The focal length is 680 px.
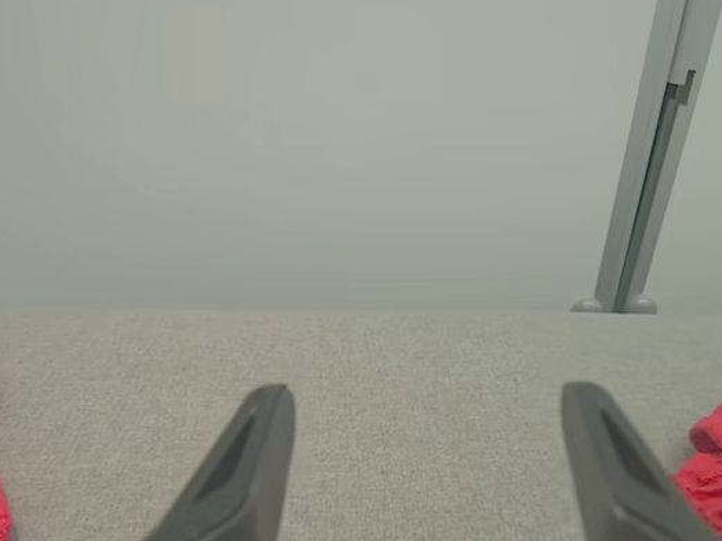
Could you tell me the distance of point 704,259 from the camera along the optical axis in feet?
2.591

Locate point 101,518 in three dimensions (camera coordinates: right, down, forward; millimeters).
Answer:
(-110, 106, 291)

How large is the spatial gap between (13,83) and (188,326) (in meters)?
0.379

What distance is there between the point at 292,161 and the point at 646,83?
375 millimetres

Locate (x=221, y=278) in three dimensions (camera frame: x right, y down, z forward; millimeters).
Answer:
(-152, 12, 780)

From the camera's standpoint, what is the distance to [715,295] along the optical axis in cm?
80.8

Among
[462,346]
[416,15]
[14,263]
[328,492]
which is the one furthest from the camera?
[14,263]

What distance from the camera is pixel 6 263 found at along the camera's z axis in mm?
771

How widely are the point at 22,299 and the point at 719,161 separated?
78.7cm

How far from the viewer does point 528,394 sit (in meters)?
0.373

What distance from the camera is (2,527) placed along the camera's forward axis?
0.876ft

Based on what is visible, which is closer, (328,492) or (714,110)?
(328,492)

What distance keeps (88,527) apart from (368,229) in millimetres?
511

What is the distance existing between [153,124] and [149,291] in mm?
183

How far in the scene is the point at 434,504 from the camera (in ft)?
0.956

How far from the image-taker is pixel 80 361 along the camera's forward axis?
0.421 metres

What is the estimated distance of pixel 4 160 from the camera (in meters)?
0.726

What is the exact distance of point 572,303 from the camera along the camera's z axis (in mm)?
795

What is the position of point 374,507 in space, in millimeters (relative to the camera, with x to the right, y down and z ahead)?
(6, 105, 291)

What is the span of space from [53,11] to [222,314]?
0.368 meters

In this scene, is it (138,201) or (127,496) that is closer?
(127,496)

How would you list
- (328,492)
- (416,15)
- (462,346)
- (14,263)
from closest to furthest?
(328,492) < (462,346) < (416,15) < (14,263)

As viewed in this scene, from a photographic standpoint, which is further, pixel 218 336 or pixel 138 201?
pixel 138 201
